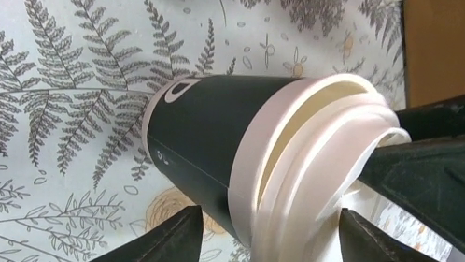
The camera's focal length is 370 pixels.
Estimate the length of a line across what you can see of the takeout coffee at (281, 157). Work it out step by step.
Real size ≈ 8.0 cm
Edge pixels: (213, 217), (368, 82)
Size in the image = √((368 - 213)² + (217 - 82)²) = 206 px
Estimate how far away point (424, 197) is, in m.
0.148
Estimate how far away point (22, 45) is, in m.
0.152
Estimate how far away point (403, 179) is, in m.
0.145
